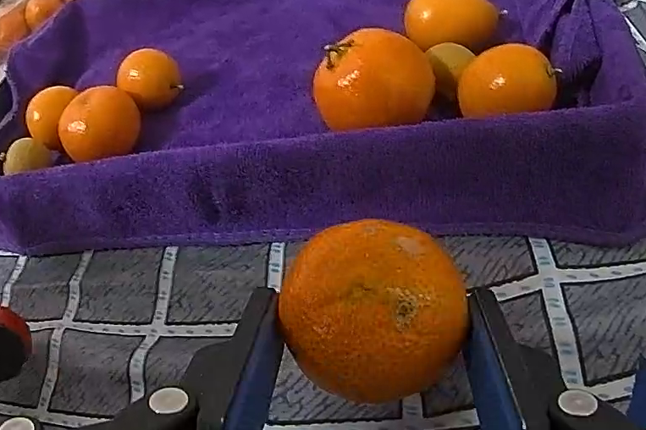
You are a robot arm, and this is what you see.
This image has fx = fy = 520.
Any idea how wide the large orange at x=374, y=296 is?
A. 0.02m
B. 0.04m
B

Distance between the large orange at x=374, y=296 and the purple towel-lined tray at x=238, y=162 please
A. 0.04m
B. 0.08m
B

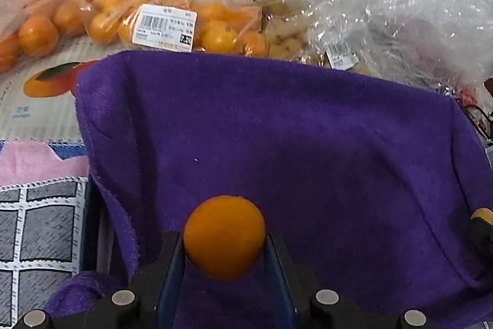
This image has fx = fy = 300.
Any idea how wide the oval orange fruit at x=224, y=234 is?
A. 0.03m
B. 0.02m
A

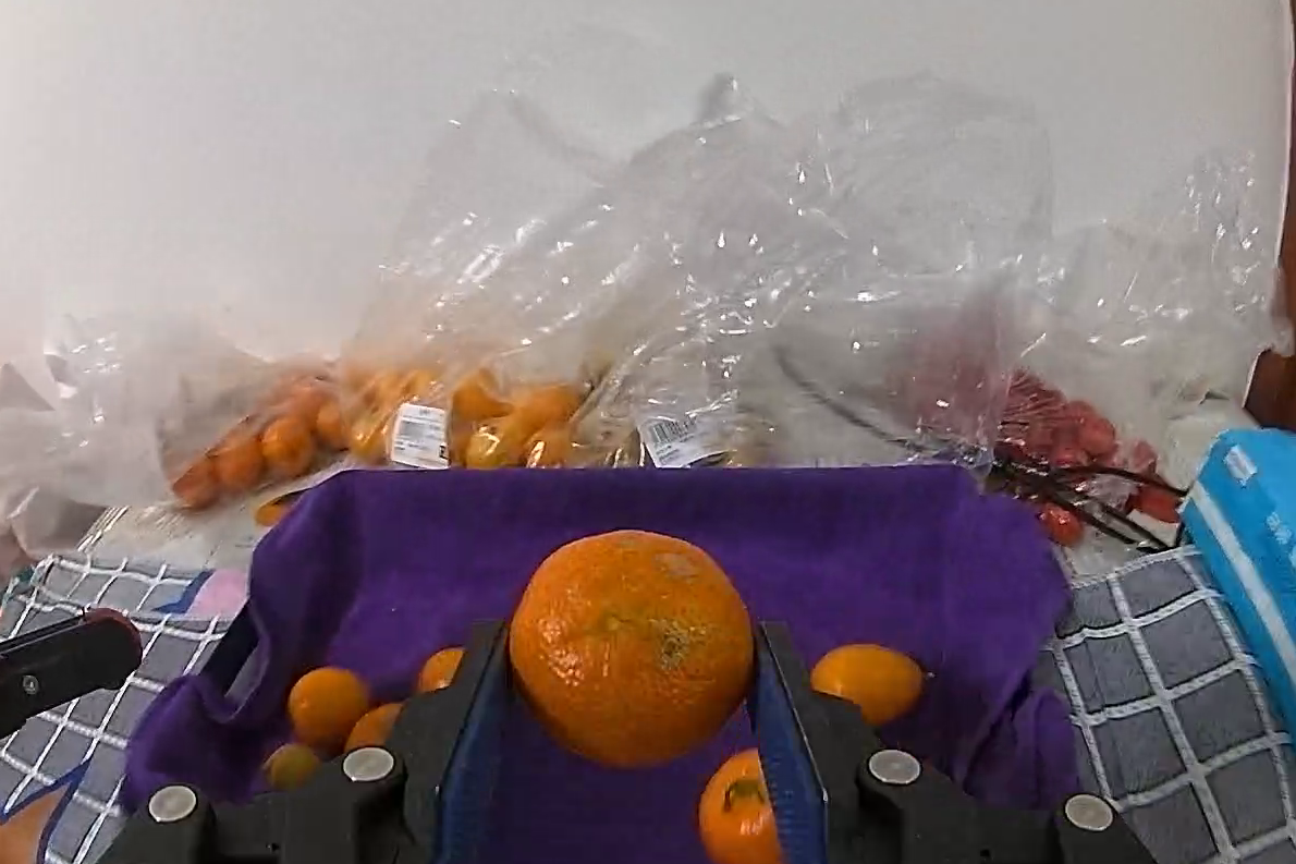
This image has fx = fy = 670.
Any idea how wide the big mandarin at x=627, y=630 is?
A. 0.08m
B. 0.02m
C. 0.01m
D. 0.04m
D

